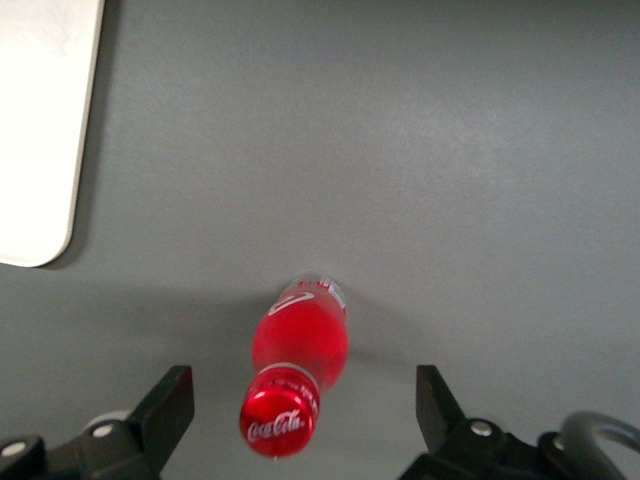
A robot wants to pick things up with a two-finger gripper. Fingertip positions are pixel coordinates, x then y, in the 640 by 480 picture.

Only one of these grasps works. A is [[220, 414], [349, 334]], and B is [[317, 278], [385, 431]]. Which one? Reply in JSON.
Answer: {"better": "A", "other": "slips"}

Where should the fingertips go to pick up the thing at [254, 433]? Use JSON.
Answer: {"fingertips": [[234, 349], [353, 382]]}

